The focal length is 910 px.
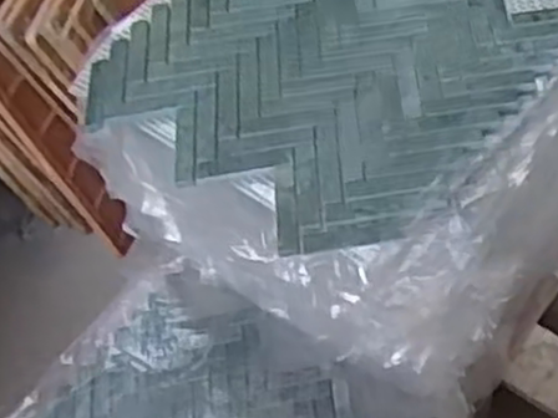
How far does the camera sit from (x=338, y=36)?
0.64 meters

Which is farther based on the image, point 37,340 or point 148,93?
point 37,340

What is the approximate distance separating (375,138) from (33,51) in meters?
0.34

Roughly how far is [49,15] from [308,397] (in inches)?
14.55

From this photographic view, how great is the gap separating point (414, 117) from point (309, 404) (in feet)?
0.85

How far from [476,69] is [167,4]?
0.749 ft

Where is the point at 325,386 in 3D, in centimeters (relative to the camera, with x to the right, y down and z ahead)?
(3.8, 14.0, 72.7)

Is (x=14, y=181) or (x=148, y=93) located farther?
(x=14, y=181)

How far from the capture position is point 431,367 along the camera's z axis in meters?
0.67

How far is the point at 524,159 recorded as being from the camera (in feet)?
1.89

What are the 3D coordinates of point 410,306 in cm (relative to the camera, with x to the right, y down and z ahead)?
(8.3, 6.2, 57.2)

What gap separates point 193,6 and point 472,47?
20.1cm

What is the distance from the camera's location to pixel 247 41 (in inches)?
25.26

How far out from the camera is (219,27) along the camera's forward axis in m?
0.65

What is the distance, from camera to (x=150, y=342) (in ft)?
2.50

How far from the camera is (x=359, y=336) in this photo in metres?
0.67

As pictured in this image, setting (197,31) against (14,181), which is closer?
(197,31)

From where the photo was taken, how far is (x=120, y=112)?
63.6 centimetres

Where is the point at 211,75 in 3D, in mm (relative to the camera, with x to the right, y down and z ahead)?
(-44, -90, 631)

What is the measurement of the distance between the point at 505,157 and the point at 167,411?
1.097 feet

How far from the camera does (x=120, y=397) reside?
0.74 m
